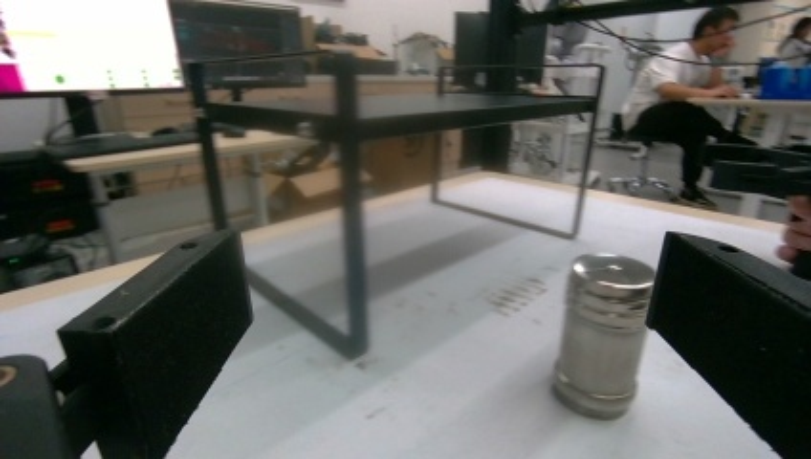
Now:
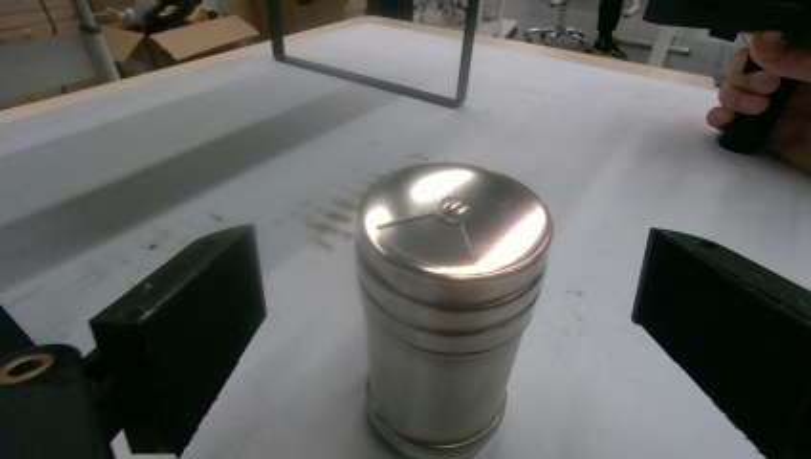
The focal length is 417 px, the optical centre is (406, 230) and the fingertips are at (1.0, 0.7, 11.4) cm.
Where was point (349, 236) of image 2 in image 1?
[516, 309]
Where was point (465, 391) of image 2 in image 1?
[615, 356]
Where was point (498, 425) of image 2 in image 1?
[632, 398]
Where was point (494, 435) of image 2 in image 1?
[628, 402]
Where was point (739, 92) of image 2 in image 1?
[795, 235]
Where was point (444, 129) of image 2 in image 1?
[566, 252]
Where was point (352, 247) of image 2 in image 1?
[521, 315]
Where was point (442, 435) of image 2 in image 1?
[600, 387]
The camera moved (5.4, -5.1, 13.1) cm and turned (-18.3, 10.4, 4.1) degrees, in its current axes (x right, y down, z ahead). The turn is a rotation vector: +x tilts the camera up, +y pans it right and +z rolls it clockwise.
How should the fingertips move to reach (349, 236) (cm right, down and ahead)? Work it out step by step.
Same point in image 1: (516, 309)
Lens distortion: small
With the camera's turn undone = (516, 309) rotated by (18.3, -10.4, -4.1) degrees = (437, 169)
Parallax in x = 437 - 349 = 88 px
Pixels from centre = 437 - 406 = 31 px
Depth = (focal length × move right - pixels from centre × move ahead) / parallax = (417 × 5.4 - 31 × 13.1) / 88 = (2251.8 - 406.1) / 88 = 1845.7 / 88 = 21.0 cm
Right of the camera = (x - centre x) × depth / focal length = (349 - 406) × 21.0 / 417 = -2.9 cm
Down from the camera = (y - centre y) × depth / focal length = (236 - 230) × 21.0 / 417 = 0.3 cm
Offset = (right, down, depth) - fingertips = (-2.9, 0.3, 21.0) - (1.0, 0.7, 11.4) = (-3.9, -0.4, 9.6) cm
Would the fingertips close on that exact spot? no
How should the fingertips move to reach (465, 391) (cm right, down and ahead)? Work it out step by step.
Same point in image 1: (615, 356)
Lens distortion: small
With the camera's turn undone = (615, 356) rotated by (18.3, -10.4, -4.1) degrees = (524, 204)
Parallax in y = 204 - 391 = -187 px
Pixels from centre = 204 - 230 = -26 px
Depth = (focal length × move down - pixels from centre × move ahead) / parallax = (417 × (-5.1) - (-26) × 13.1) / (-187) = (-2126.7 - (-340.6)) / (-187) = -1786.1 / (-187) = 9.6 cm
Right of the camera = (x - centre x) × depth / focal length = (465 - 406) × 9.6 / 417 = 1.4 cm
Down from the camera = (y - centre y) × depth / focal length = (391 - 230) × 9.6 / 417 = 3.7 cm
Offset = (right, down, depth) - fingertips = (1.4, 3.7, 9.6) - (1.0, 0.7, 11.4) = (0.4, 3.0, -1.8) cm
Would the fingertips close on that exact spot? no
